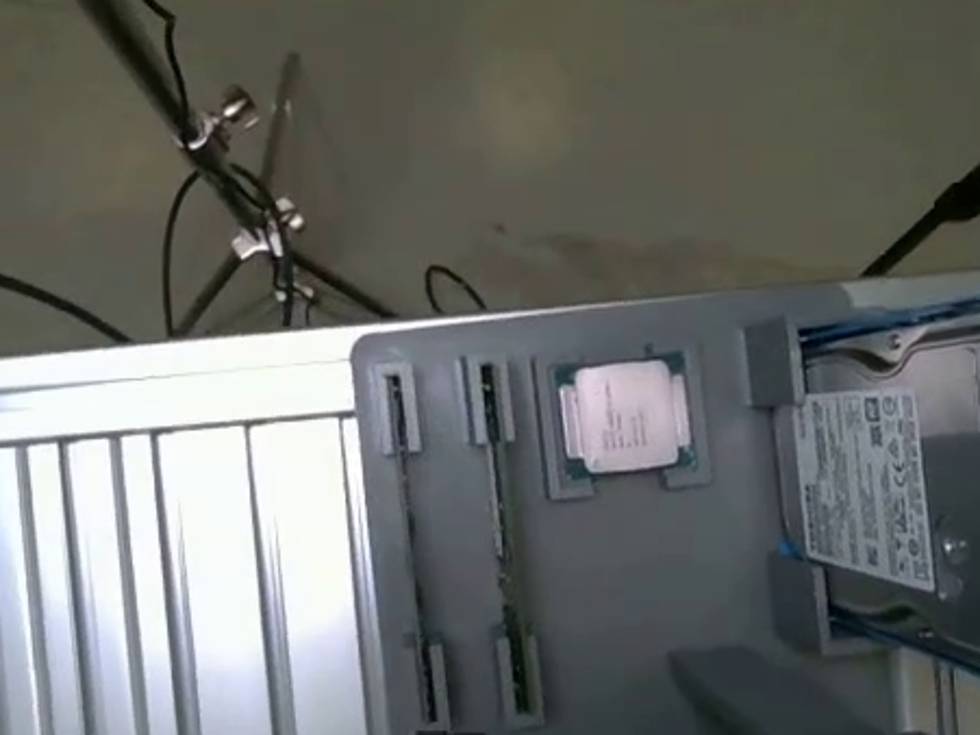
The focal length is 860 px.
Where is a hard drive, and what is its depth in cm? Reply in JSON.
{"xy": [924, 449], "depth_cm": 25.0}
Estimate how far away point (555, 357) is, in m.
0.34
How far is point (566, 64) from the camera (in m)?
1.21
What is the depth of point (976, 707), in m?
0.36
